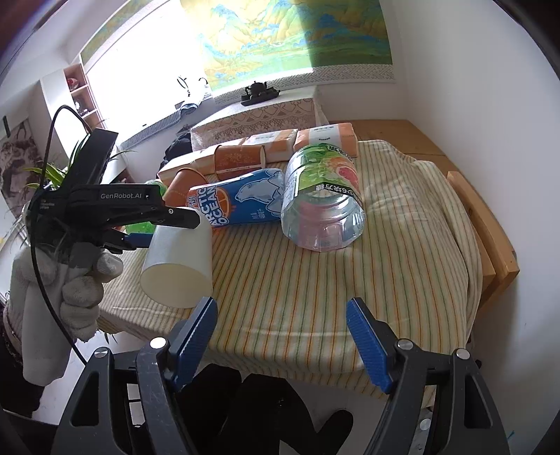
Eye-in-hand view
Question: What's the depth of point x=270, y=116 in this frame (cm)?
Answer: about 94.9 centimetres

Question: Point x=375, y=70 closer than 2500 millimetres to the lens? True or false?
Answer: true

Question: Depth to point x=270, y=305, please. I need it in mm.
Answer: about 199 millimetres

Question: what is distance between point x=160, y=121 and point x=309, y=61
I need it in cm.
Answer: about 149.9 centimetres

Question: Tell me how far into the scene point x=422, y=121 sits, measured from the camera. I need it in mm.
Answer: about 1053 millimetres

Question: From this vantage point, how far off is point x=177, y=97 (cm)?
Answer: about 200.2 centimetres

